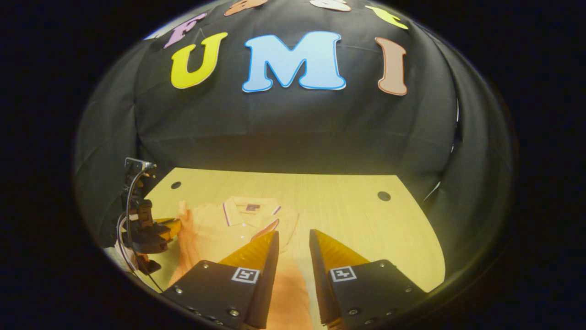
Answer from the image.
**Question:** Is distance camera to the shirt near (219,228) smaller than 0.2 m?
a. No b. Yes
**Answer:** a

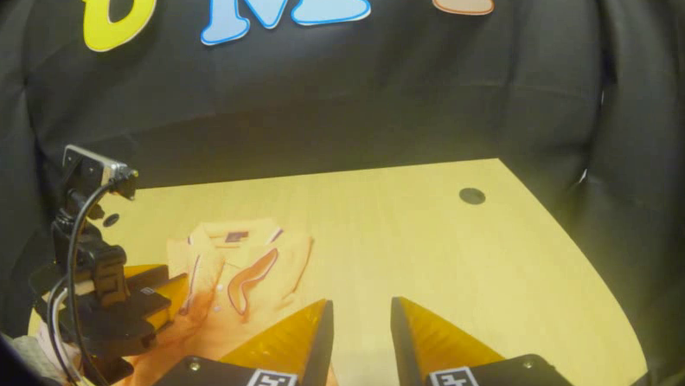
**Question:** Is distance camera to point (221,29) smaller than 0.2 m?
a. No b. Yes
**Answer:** a

